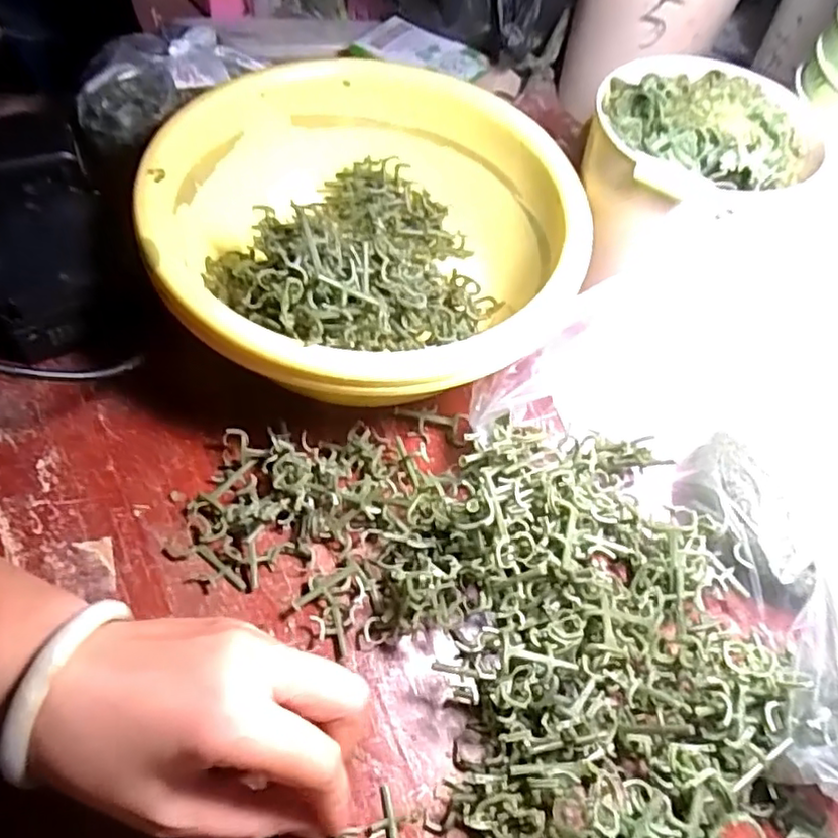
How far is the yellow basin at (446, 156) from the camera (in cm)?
36.5
